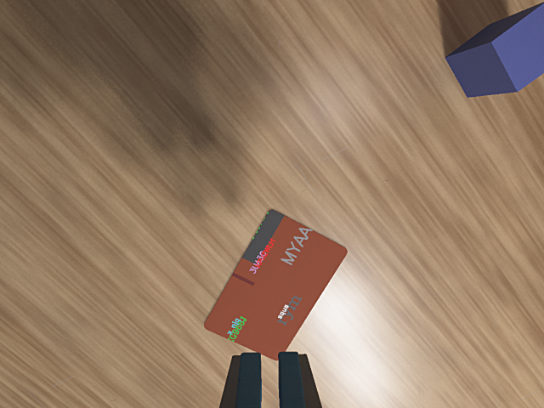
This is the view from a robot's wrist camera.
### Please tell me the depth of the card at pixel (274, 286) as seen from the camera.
21.0 cm

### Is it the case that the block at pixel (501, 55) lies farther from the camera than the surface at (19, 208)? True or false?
false

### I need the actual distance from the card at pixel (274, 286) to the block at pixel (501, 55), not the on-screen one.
16.1 cm

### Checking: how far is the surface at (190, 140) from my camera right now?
18.9 cm

